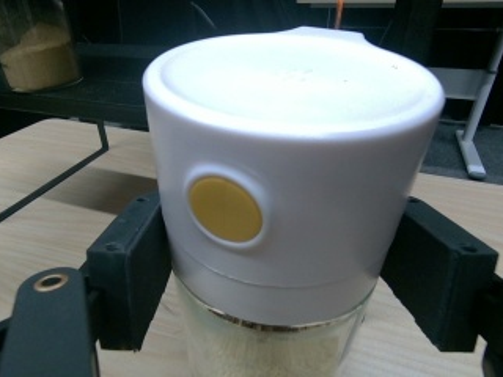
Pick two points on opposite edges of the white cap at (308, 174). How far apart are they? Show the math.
Physical size ≈ 5.0 cm
Endpoints: (161, 194), (420, 159)
Apparent size = √((420 − 161)² + (194 − 159)²) = 261 px
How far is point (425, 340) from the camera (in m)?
0.240
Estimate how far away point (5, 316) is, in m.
0.270
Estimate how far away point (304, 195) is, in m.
0.055
